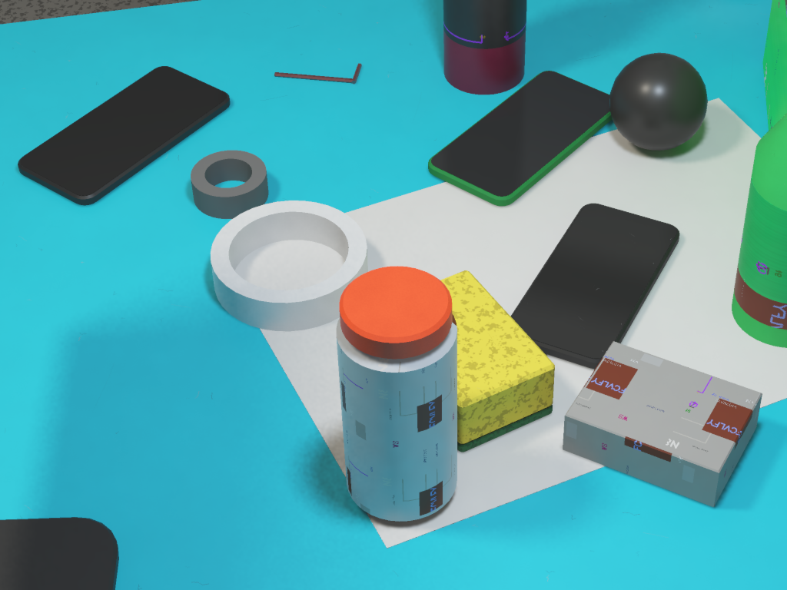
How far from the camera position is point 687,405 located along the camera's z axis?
0.912 meters

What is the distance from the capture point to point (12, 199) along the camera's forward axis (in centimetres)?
111.3

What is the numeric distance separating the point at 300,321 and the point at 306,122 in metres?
0.217

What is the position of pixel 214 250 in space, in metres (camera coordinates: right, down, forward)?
(-0.113, -0.028, 1.030)

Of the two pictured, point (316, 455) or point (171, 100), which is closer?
point (316, 455)

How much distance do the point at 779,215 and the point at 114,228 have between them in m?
0.437

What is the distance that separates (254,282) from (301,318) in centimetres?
5.7

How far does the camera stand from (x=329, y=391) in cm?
96.9

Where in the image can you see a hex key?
[322, 77]

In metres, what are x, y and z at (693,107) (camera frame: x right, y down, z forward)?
(0.201, -0.126, 1.093)

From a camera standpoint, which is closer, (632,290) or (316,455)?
(316,455)

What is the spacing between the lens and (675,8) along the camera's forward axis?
49.88 inches

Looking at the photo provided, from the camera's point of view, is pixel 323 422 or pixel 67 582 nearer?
pixel 67 582

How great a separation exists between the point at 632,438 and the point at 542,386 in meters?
0.064

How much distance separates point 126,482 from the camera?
921 millimetres

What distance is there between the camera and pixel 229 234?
104.1 cm

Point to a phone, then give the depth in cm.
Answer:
(123, 135), 115.0 cm

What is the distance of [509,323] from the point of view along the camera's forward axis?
37.43 inches

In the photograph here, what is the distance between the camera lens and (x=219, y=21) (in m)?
1.271
